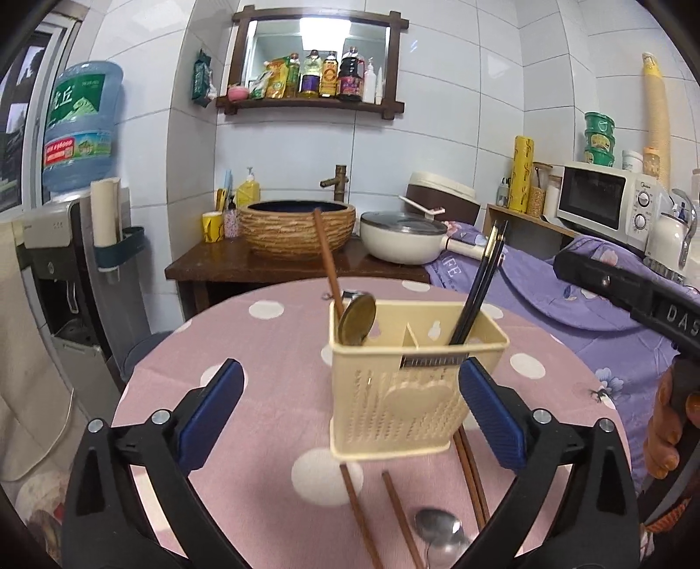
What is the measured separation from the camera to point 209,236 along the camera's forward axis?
2.989 ft

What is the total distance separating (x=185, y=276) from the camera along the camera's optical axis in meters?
0.679

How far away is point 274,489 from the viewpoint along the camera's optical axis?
0.195 m

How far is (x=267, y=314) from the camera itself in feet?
1.624

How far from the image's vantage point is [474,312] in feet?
0.762

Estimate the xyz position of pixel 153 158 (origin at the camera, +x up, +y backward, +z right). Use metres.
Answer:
(0.373, -0.583, -0.588)

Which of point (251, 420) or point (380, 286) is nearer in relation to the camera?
point (251, 420)

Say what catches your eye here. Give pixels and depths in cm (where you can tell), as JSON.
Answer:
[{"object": "metal spoon", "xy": [440, 539]}, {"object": "wooden-handled ladle", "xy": [357, 324], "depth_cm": 21.5}, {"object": "pink dotted tablecloth", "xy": [271, 350], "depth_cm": 39.7}, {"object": "cream holder", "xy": [407, 372], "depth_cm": 18.5}]

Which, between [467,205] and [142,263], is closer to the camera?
[142,263]

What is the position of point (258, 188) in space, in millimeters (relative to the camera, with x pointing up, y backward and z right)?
(385, -1009, -374)

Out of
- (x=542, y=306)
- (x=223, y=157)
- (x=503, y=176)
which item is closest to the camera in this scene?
(x=542, y=306)

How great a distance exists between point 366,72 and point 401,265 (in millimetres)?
785

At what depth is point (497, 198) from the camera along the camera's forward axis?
3.834 feet

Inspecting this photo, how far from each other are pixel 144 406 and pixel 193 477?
12.9cm

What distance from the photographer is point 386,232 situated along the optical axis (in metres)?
0.748

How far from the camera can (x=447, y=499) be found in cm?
18.8

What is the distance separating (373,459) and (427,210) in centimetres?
74.6

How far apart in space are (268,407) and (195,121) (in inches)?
37.34
